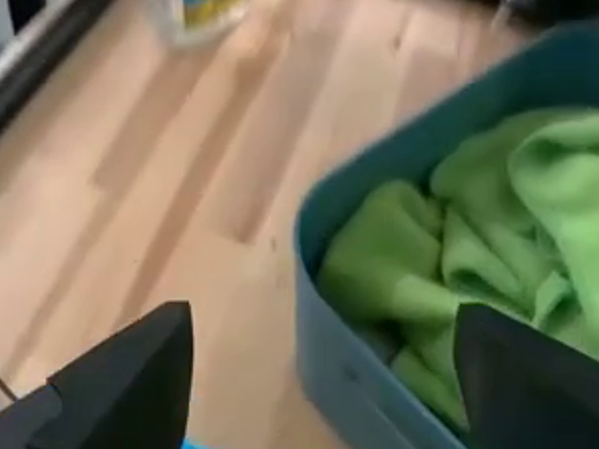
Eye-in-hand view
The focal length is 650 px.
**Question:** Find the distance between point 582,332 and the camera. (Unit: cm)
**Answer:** 26.3 centimeters

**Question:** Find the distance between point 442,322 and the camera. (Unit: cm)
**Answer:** 28.4 centimeters

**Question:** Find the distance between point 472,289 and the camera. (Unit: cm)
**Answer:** 30.3 centimeters

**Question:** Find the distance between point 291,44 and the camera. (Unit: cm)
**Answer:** 52.6 centimeters

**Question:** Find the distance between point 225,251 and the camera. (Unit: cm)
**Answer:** 39.8 centimeters

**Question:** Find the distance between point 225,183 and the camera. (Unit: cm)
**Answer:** 43.0 centimeters

